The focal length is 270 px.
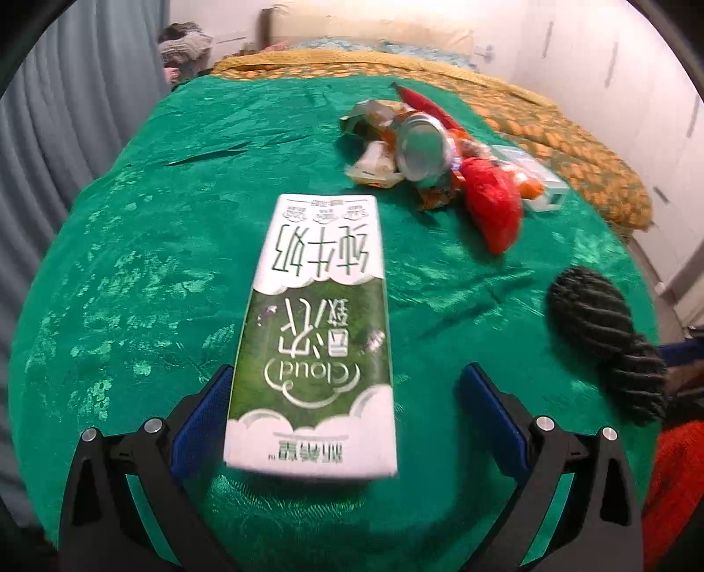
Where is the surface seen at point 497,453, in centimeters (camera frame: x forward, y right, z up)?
(7.1, 5.1, -5.5)

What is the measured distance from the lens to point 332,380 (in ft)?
0.24

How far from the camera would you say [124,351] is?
0.11m

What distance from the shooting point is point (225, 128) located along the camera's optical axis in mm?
288

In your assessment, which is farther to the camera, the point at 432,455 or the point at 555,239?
the point at 555,239

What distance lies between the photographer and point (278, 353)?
0.08 m

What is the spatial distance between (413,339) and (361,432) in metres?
0.07

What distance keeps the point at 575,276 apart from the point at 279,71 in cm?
92.6

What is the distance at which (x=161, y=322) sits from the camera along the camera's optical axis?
12.1 cm

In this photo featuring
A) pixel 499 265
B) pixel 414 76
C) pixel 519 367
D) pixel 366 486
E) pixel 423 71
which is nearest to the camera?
pixel 366 486

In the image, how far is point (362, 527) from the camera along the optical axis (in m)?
0.07

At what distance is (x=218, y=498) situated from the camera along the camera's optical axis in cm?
7.6

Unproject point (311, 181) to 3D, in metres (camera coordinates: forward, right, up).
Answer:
(0.205, -0.032, 0.093)

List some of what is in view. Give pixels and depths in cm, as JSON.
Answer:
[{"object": "green tablecloth", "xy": [145, 247], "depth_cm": 15.4}, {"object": "crushed can", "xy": [423, 147], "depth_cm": 16.3}, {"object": "bed", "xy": [550, 127], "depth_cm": 54.1}]

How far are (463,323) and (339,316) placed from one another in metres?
0.08

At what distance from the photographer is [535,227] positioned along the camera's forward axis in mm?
196

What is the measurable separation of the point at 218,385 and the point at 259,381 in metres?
0.03
